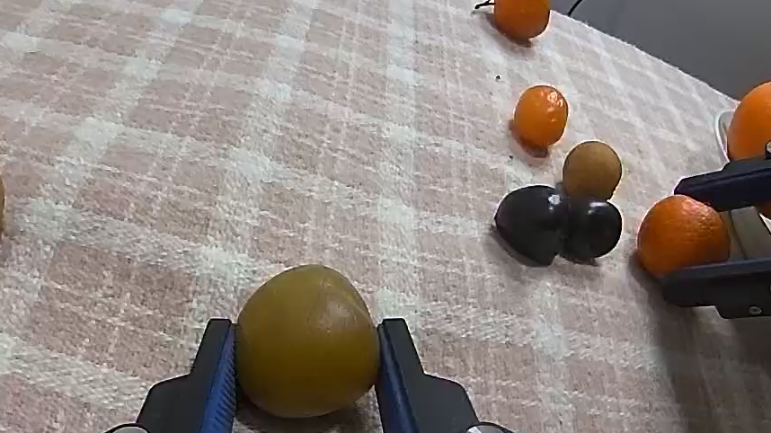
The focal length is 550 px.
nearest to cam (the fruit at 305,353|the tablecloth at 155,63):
fruit
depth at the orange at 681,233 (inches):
6.5
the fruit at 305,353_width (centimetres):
2.9
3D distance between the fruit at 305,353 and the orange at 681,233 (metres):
0.149
